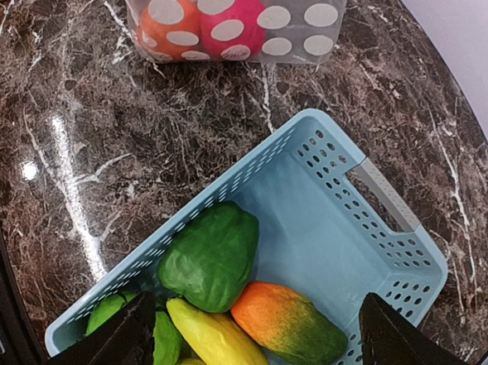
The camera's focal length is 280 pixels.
Looking at this frame, how far are the fingertips from the light-blue basket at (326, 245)? Answer in a sentence.
The gap between the jaw tips and the light-blue basket is about 20.7 cm.
Side offset from my fingertips to the orange ball at (168, 30)? Answer in a sentence.
The side-to-side move that centers the gripper on the orange ball at (168, 30) is 7.7 cm to the left.
In the gripper frame, what is the left/right and up/down move toward the red ball at (233, 36)? Answer in a sentence.
Lining up the fingers on the red ball at (233, 36) means moving them 2.2 cm to the left and 9.1 cm up.
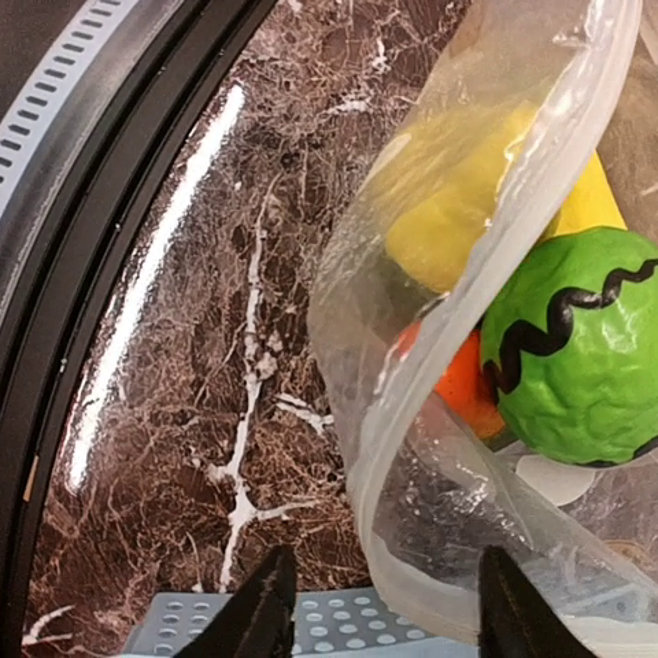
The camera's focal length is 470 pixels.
Looking at this frame, how far are the fingertips from the green round plastic toy? Answer in a sentence.
The gap between the jaw tips and the green round plastic toy is about 8.0 cm.
